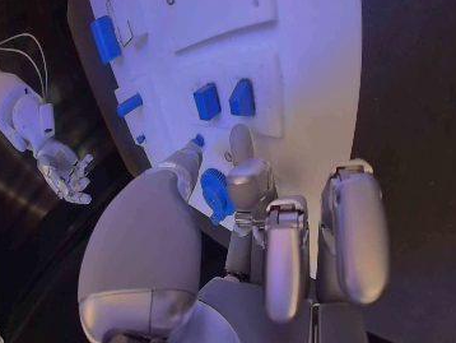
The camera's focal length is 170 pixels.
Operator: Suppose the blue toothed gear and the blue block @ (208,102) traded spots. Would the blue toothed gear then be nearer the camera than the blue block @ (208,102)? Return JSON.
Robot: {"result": "yes"}
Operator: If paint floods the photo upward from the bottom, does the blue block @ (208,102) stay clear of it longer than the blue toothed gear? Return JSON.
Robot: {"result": "yes"}
